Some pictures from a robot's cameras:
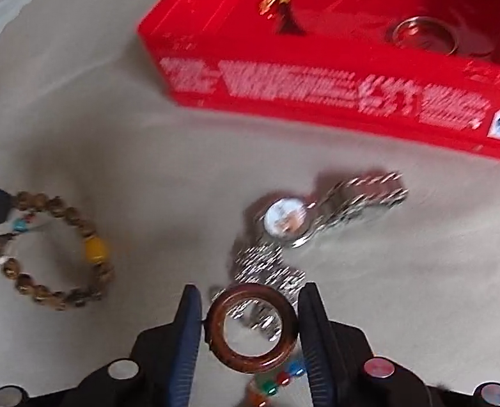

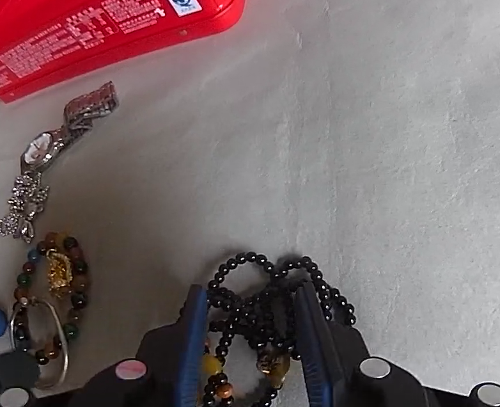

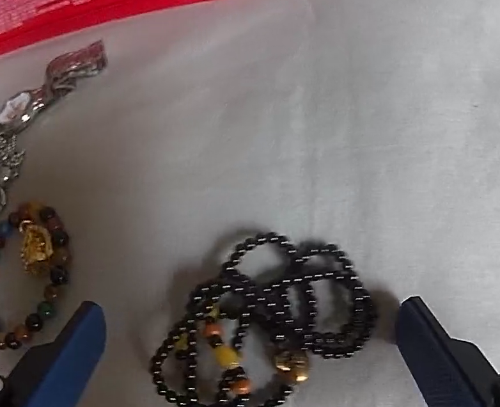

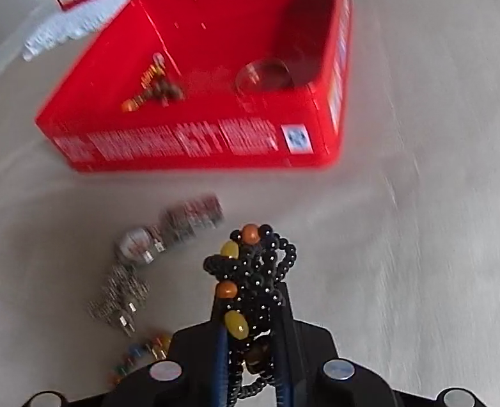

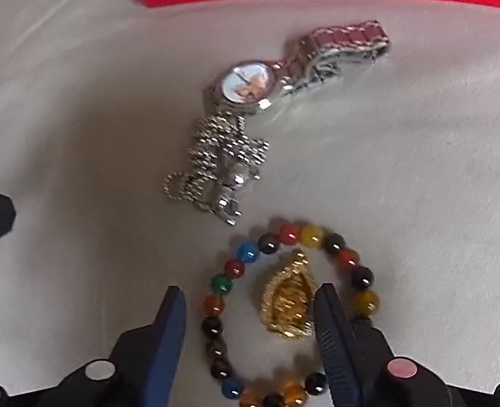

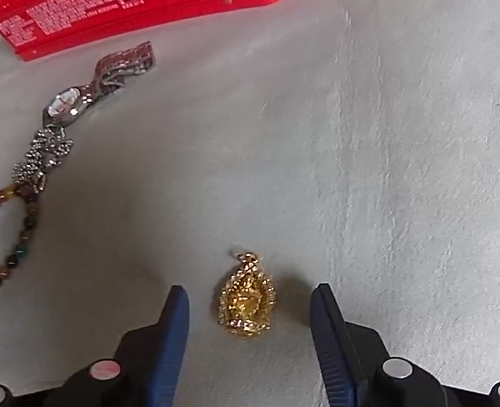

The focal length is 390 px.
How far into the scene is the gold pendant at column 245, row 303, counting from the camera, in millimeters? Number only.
134
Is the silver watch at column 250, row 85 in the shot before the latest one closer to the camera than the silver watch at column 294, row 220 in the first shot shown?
Yes.
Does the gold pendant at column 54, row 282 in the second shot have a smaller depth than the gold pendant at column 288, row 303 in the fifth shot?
No.
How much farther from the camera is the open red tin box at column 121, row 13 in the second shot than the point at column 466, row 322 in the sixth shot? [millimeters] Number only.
97
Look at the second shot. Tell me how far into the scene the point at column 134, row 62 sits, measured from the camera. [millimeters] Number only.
235
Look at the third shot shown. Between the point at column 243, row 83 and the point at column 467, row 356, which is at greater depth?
point at column 243, row 83
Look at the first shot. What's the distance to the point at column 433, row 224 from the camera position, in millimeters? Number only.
189
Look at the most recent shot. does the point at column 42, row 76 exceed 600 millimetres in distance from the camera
No.
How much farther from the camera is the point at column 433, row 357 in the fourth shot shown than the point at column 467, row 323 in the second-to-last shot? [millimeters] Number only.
64
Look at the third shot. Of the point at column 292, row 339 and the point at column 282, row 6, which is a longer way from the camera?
point at column 282, row 6
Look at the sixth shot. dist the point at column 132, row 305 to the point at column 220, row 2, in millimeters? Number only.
176
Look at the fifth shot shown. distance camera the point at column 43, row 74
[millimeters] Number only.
263
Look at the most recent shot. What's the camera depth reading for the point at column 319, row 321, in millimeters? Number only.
106
